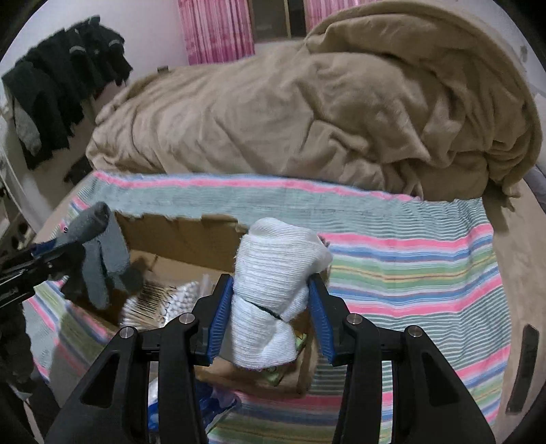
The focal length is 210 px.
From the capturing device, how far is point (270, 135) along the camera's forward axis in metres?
0.286

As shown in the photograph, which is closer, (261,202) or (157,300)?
(157,300)

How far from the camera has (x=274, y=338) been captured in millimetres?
99

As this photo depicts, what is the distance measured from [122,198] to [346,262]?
410mm

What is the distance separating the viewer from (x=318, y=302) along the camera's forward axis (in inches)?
3.57

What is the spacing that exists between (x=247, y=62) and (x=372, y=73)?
36.5cm

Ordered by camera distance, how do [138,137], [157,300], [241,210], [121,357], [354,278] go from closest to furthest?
[121,357] < [157,300] < [354,278] < [241,210] < [138,137]

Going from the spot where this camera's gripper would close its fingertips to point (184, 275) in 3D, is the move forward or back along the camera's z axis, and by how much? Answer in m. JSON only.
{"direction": "forward", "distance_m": 0.096}

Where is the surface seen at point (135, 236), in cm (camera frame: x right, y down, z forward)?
(-17.3, 1.6, 23.1)

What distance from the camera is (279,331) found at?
0.101 meters

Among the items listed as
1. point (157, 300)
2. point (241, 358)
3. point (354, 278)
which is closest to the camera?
point (241, 358)

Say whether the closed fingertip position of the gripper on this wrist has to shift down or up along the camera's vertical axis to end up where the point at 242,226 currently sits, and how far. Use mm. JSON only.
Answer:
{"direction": "up", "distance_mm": 34}

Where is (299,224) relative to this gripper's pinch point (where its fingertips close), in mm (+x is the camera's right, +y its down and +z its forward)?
(36, -36, 132)

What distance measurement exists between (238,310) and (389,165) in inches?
12.03

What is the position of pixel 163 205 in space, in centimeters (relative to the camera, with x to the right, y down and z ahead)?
(-17.6, -3.2, 31.6)

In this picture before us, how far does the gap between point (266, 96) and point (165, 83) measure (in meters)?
0.505

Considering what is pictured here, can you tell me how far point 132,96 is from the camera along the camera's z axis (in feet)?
1.703

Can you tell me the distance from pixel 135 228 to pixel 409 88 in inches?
16.11

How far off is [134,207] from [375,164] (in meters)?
0.415

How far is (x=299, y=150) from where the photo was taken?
27.7 centimetres

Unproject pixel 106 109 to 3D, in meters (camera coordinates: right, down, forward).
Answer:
(-0.564, -0.395, 0.477)

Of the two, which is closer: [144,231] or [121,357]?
[121,357]

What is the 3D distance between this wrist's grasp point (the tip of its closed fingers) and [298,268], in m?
0.032

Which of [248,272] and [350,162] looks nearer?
[248,272]

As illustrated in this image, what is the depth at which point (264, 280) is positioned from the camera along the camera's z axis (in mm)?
103

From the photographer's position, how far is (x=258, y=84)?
0.286m

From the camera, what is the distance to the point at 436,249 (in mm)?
206
